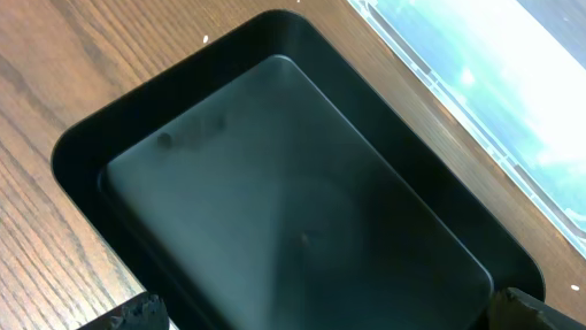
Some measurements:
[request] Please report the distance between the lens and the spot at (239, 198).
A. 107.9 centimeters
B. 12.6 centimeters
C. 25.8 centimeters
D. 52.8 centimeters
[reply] C
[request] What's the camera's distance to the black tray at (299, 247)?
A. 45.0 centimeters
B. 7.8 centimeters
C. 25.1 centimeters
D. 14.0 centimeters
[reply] C
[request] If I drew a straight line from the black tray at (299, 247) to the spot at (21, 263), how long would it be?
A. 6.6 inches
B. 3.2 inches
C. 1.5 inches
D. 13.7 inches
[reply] A
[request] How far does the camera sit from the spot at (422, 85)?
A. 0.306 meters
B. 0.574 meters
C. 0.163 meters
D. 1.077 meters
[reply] A
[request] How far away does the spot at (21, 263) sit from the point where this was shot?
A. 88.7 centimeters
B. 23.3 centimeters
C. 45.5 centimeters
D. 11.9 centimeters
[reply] B
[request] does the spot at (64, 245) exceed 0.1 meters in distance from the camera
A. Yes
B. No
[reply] A
